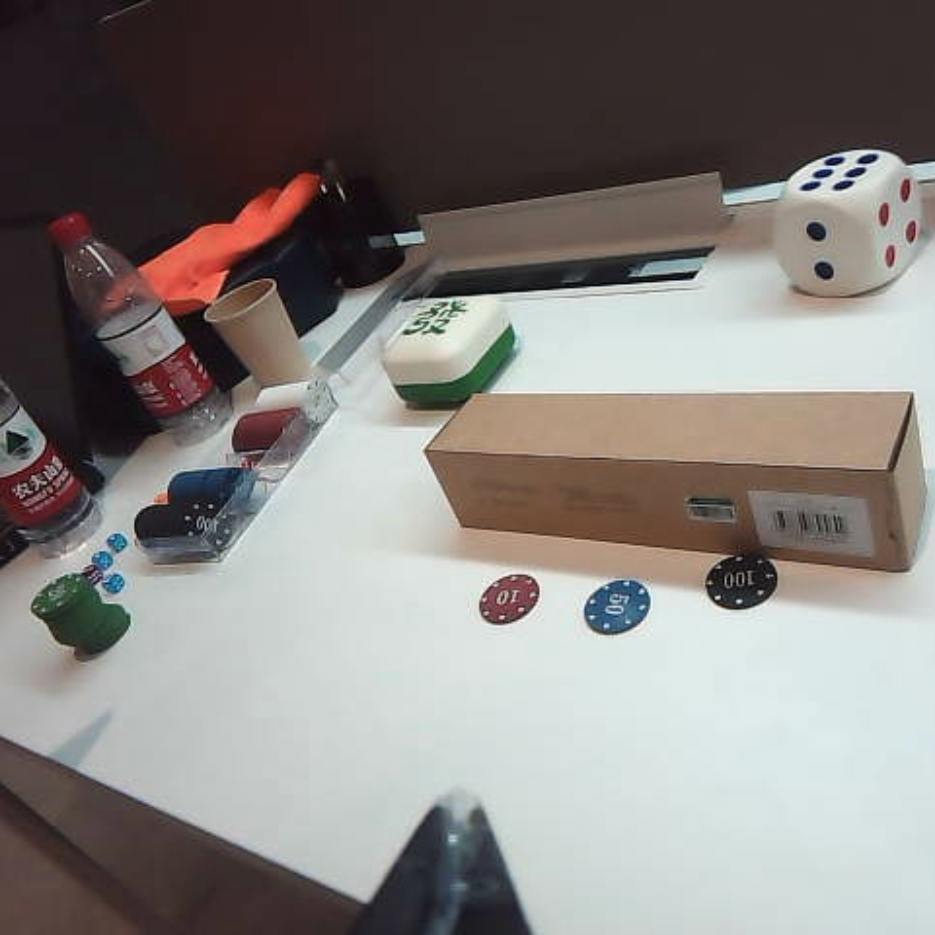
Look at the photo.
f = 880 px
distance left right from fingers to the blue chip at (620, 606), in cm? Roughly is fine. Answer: 5 cm right
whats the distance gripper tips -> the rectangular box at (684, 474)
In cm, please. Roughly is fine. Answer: around 40 cm
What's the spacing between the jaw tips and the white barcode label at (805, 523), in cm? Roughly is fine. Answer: around 39 cm
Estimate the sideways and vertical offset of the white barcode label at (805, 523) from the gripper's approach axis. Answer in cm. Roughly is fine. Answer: 14 cm right, 18 cm down
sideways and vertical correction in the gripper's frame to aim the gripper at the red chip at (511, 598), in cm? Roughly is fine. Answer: 2 cm left, 27 cm down
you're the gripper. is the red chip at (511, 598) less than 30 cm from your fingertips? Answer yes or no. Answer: no
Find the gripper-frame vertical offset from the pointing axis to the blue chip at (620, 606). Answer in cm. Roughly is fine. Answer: 25 cm down
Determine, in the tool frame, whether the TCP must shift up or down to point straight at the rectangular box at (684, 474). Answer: down
